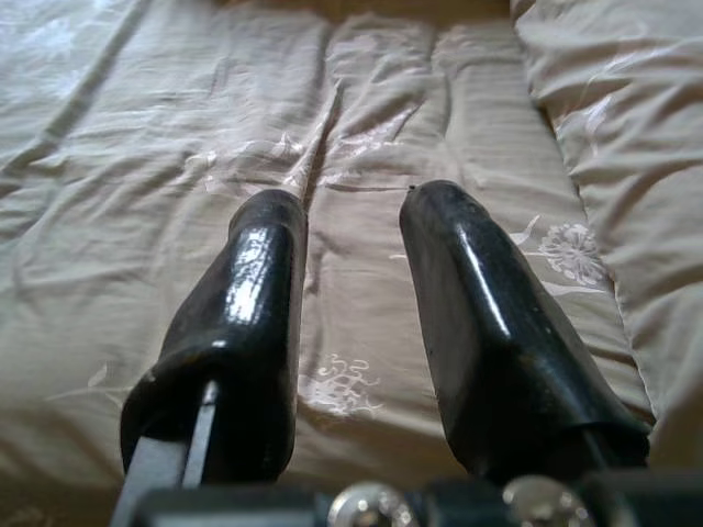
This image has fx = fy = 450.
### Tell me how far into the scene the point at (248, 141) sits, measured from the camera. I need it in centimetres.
46.4

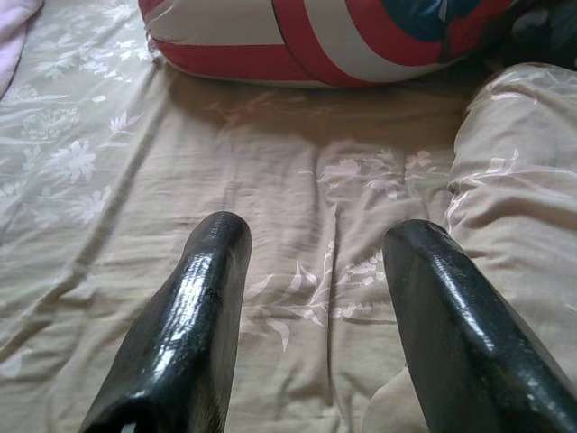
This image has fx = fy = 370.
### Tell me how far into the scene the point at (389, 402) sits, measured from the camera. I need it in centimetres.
27.5

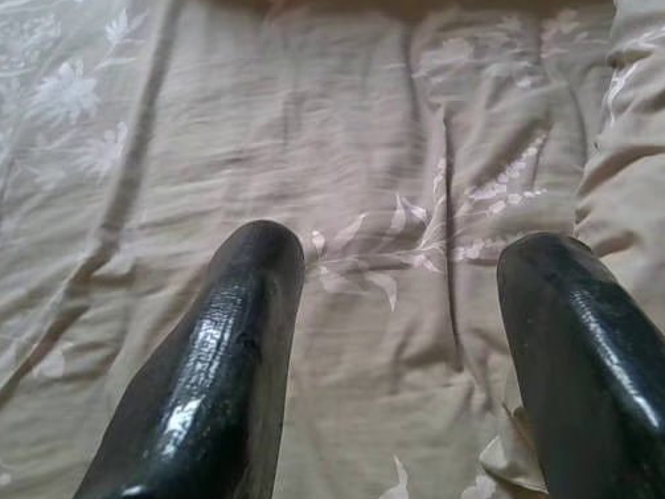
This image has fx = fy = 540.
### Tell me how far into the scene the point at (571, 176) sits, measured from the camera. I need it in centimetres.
44.1

